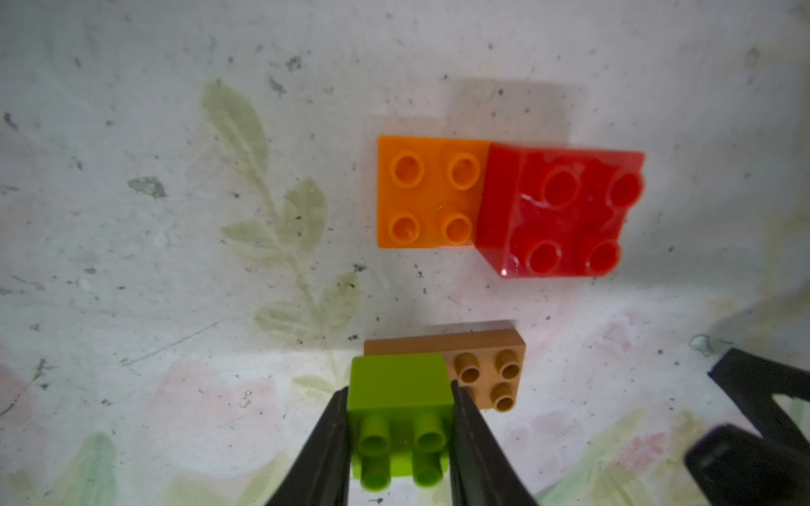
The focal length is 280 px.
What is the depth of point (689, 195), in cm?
10.6
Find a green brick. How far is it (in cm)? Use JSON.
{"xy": [400, 394], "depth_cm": 8.5}
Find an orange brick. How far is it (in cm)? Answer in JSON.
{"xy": [428, 171], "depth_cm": 8.1}
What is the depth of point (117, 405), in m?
0.113
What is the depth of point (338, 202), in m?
0.093
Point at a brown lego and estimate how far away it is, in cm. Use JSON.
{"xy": [482, 355], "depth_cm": 11.1}
